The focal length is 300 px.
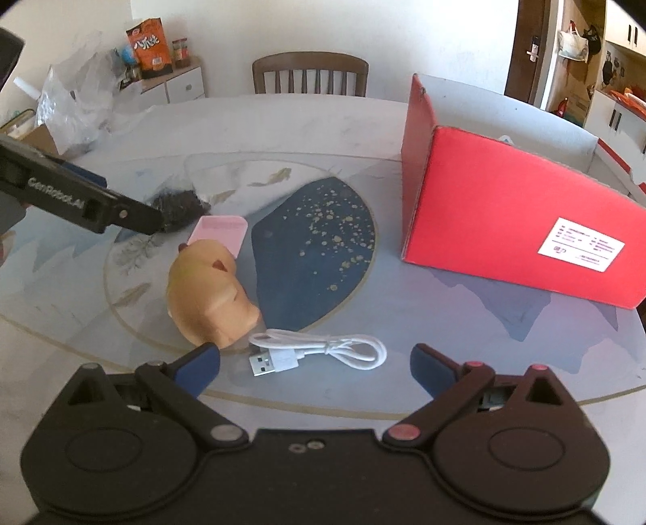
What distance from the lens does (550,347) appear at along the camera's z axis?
168 mm

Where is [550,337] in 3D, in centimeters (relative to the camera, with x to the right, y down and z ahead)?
(17.6, 4.6, 17.3)

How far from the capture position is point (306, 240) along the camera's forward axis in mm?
239

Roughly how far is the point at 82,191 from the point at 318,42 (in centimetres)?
118.4

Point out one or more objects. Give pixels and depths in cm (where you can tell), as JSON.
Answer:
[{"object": "red box", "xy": [517, 226], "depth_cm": 16.8}, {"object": "white USB cable", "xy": [319, 349]}, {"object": "yellow pig toy", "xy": [210, 290], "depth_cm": 14.4}]

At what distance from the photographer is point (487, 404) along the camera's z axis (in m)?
0.08

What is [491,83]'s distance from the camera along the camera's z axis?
90.0 centimetres

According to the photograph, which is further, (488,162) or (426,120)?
(426,120)

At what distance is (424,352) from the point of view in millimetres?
113

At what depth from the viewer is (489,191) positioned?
0.516 feet

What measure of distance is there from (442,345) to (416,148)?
15.4 centimetres

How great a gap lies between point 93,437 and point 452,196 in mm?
200

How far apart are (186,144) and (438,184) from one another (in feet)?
1.23

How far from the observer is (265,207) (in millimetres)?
270

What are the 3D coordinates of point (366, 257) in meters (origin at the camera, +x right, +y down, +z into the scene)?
(0.038, -0.014, 0.227)

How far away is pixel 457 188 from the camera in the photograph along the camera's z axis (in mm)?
164

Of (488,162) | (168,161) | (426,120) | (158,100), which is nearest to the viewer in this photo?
(488,162)
